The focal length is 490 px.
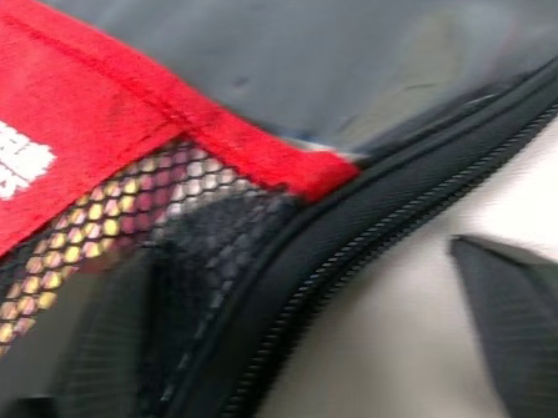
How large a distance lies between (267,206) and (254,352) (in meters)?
0.028

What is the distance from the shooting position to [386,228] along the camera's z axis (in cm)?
10.3

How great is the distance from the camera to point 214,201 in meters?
0.101

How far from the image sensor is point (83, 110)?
0.123 metres

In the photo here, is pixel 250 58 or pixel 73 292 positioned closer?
pixel 73 292

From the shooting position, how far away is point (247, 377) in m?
0.094

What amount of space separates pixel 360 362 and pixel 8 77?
0.120 m

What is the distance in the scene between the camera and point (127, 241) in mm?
103

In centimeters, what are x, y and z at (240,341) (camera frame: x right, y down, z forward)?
(-0.7, 2.5, 9.1)

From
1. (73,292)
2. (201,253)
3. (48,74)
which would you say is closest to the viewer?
(73,292)

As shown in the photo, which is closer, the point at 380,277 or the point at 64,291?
the point at 64,291

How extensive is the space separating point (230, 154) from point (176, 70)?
3.3cm

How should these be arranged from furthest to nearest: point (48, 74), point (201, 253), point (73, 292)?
point (48, 74)
point (201, 253)
point (73, 292)

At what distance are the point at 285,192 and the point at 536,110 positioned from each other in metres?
0.062

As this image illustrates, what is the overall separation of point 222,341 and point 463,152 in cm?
6.4

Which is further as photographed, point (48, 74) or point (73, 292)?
point (48, 74)

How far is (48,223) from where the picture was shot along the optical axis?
10.9cm

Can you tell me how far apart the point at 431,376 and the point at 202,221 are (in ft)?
0.189

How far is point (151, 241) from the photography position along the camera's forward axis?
0.334ft

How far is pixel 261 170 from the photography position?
10.0 centimetres

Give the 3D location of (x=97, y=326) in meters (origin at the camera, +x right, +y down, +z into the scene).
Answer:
(-0.026, 0.017, 0.069)

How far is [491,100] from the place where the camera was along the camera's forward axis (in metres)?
0.108

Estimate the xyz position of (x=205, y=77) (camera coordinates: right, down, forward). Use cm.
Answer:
(-1.8, -3.2, 11.8)
